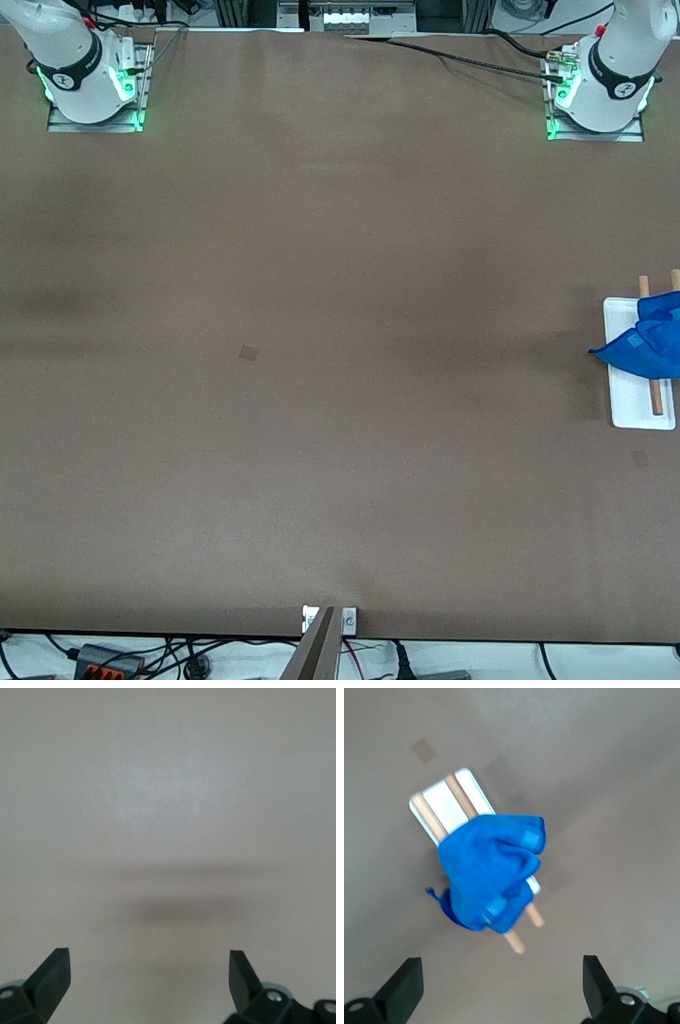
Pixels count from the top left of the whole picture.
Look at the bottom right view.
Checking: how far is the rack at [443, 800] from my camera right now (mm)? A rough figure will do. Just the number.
422

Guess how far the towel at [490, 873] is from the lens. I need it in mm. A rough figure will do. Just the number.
301

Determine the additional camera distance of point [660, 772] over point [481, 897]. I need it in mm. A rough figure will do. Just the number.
167

